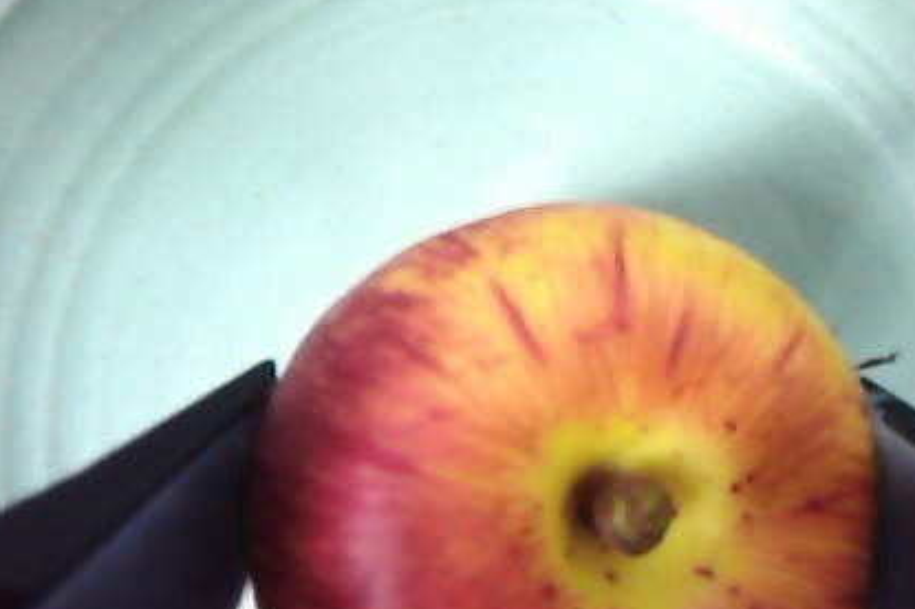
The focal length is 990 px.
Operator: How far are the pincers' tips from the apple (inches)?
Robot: 1.5
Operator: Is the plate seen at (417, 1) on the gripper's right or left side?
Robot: left
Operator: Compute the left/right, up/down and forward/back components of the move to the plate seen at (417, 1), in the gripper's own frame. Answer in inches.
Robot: left: 1.0, up: 1.7, forward: 2.3
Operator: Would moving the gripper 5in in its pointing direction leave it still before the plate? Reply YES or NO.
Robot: NO.
